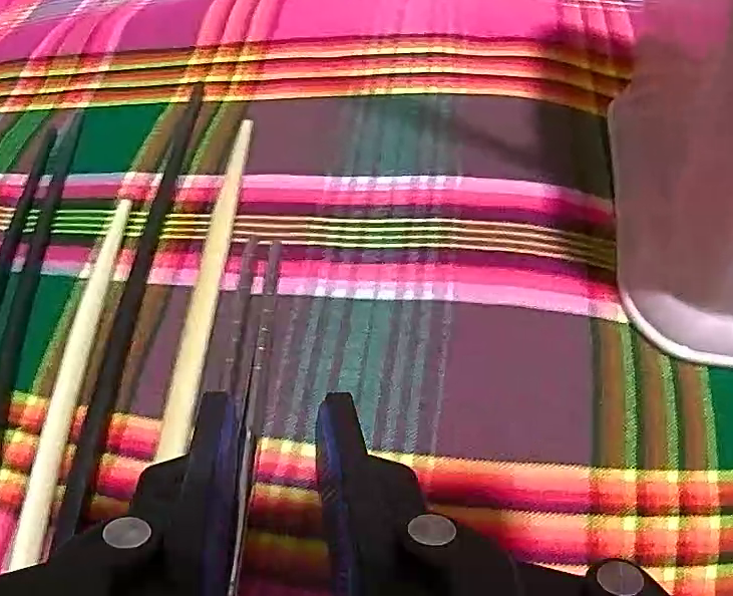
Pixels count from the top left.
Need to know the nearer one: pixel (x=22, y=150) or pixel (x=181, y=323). pixel (x=181, y=323)
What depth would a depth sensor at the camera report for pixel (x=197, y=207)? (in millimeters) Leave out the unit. 169
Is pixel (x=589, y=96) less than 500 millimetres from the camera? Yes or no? Yes
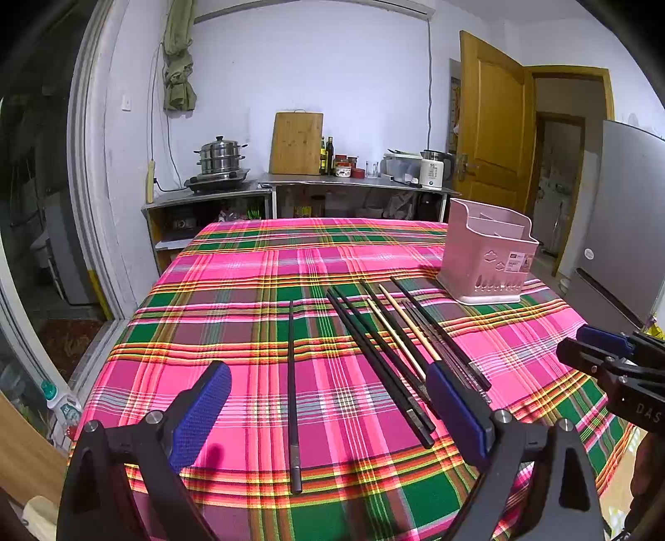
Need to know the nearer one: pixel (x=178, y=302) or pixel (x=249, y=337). pixel (x=249, y=337)
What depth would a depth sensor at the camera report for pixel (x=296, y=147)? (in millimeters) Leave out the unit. 1464
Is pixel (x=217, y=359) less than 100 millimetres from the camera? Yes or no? No
